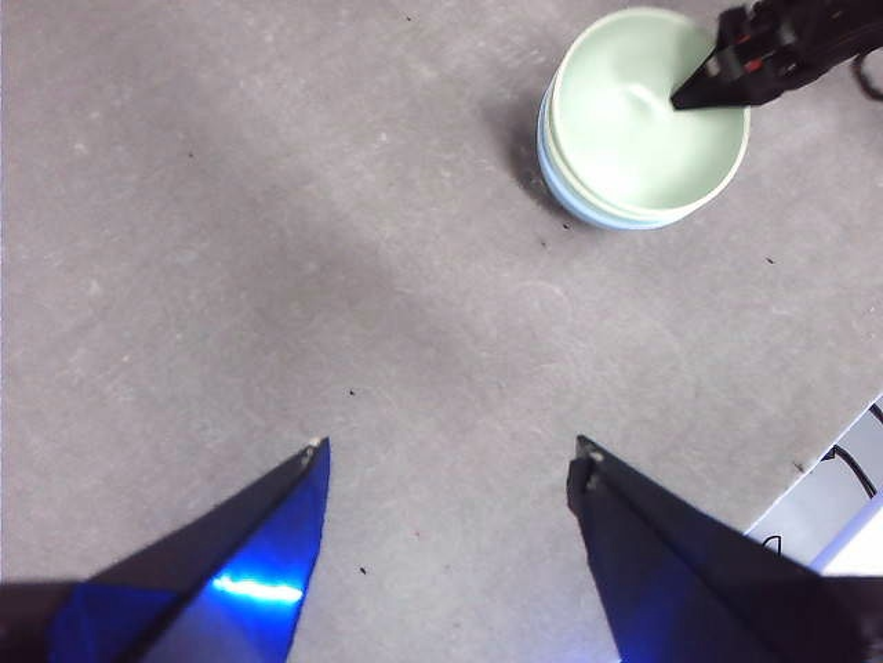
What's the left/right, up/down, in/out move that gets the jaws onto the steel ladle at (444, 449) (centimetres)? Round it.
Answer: not visible
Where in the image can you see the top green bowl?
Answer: (649, 105)
